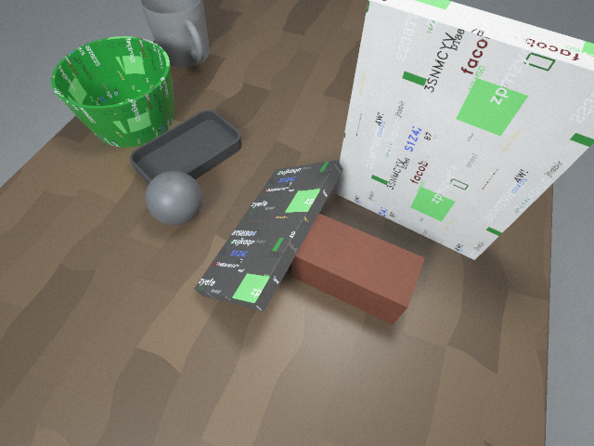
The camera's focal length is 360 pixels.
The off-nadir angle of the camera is 31 degrees.
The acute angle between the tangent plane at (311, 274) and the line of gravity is 0 degrees.
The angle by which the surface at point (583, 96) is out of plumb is 0 degrees.
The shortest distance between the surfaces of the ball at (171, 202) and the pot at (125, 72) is 8.4 cm.
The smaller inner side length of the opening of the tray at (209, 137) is 6.7 cm.
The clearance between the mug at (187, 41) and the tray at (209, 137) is 9.0 cm.
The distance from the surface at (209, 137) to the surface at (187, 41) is 15.6 cm.
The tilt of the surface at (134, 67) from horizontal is 79 degrees.
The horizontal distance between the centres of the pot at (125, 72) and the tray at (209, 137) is 10.4 cm.
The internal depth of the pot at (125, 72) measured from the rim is 6.7 cm.
